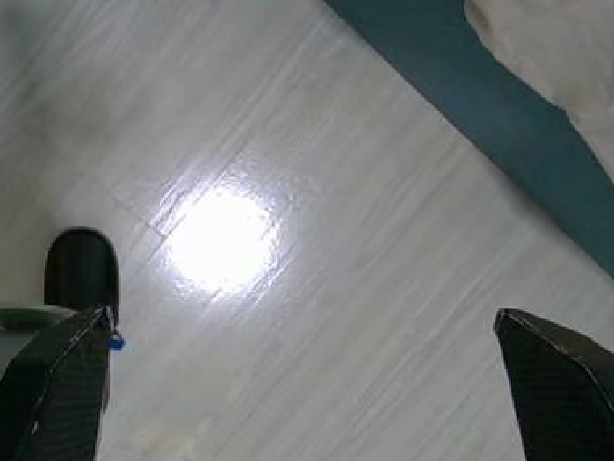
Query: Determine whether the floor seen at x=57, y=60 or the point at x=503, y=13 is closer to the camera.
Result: point at x=503, y=13
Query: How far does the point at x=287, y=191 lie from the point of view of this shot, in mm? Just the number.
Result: 630
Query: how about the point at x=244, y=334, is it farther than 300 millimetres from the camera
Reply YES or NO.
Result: YES
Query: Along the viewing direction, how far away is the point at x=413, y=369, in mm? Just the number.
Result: 673
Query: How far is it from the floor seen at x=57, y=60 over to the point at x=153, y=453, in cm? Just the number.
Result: 38.1
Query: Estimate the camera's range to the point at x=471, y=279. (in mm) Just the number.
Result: 677
